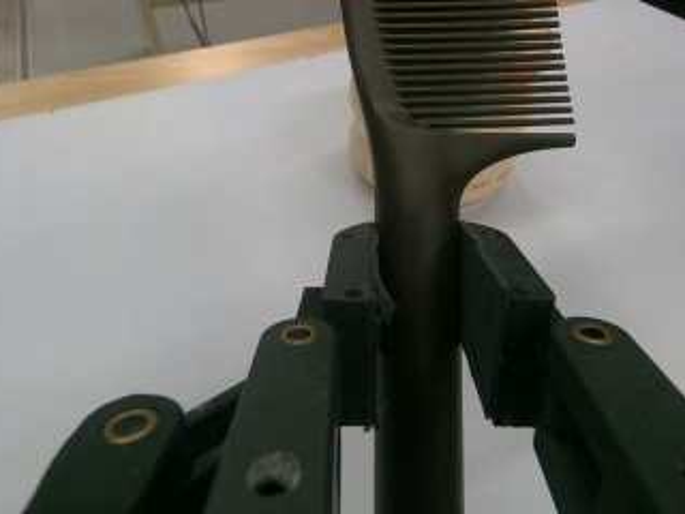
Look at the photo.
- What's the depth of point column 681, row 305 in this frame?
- 22.6 centimeters
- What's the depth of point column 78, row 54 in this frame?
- 193.5 centimeters
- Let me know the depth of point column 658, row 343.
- 21.1 centimeters
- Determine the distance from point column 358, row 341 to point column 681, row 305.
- 23.1 centimeters
